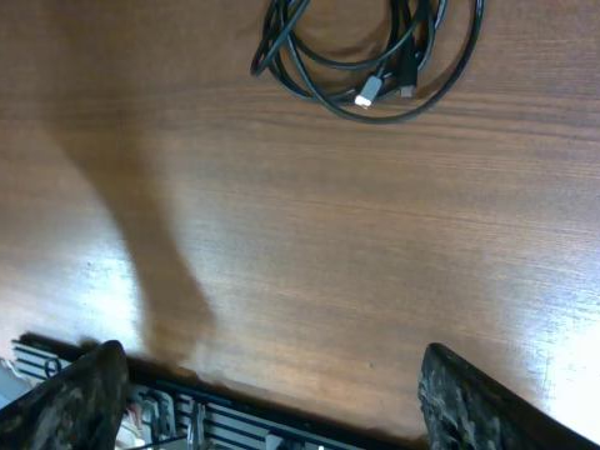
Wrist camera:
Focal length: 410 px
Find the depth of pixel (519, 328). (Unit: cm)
36.5 centimetres
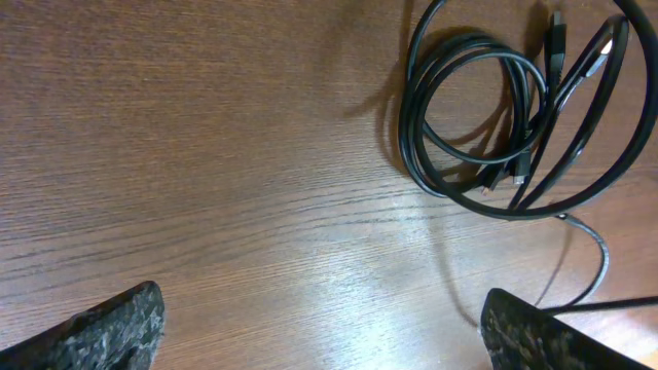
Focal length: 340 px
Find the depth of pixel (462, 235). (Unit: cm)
29.6 centimetres
